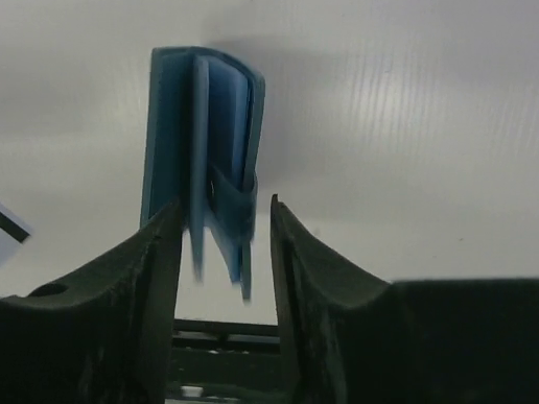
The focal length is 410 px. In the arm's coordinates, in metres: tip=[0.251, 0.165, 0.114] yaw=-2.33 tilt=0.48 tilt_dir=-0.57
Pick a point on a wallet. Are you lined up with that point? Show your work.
Wallet: pixel (206, 97)
Going straight down, the gripper lands at: (233, 183)
Error right in the picture ≈ -0.013 m
Error up in the picture ≈ 0.032 m
Picture right, in the arm's axes = (cos(yaw), sin(yaw)) = (cos(-2.33), sin(-2.33)) = (-0.688, -0.725)
Picture up, in the arm's axes = (-sin(yaw), cos(yaw)) = (0.725, -0.688)
Move = error right × picture right + error up × picture up = -0.013 × (-0.688, -0.725) + 0.032 × (0.725, -0.688) = (0.032, -0.013) m
New position = tip + move = (0.251, 0.165) + (0.032, -0.013) = (0.283, 0.152) m
Distance to move = √(0.032² + (-0.013)²) = 0.035 m
Lined up (within 0.02 m)? 0.035 ≥ 0.02, so no
